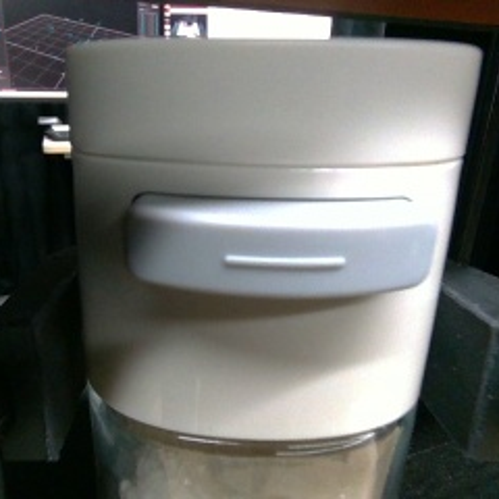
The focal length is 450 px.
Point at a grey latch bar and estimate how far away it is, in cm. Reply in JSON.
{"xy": [279, 244], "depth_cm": 5.1}
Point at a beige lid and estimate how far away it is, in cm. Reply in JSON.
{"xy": [273, 98], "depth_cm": 5.1}
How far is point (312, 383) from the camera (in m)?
0.06
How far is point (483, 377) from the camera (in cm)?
7.1
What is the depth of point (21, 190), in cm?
173.1
